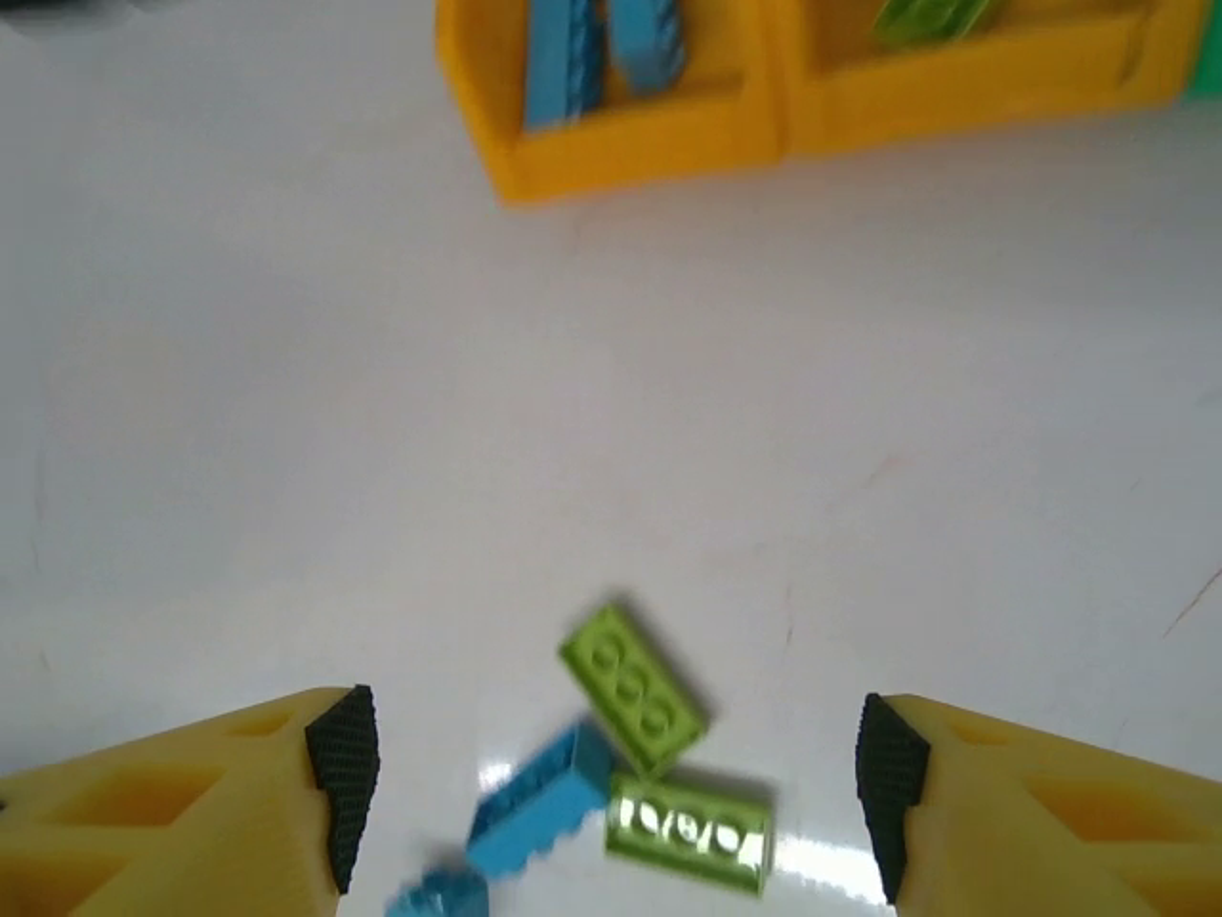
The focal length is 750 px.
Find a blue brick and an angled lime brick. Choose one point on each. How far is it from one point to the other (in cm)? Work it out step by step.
Blue brick: pixel (547, 812), depth ≈ 28.8 cm
Angled lime brick: pixel (636, 690), depth ≈ 30.3 cm
Difference across the image ≈ 5.5 cm
Depth difference = 30.3 - 28.8 = 1.5 cm
Distance = sqrt(difference across the image^2 + depth difference^2) = sqrt(5.5^2 + 1.5^2) = 5.7 cm
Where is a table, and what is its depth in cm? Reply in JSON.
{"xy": [287, 383], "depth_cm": 39.4}
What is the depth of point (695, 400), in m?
0.311
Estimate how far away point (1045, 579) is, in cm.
25.9
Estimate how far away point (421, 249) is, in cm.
36.8
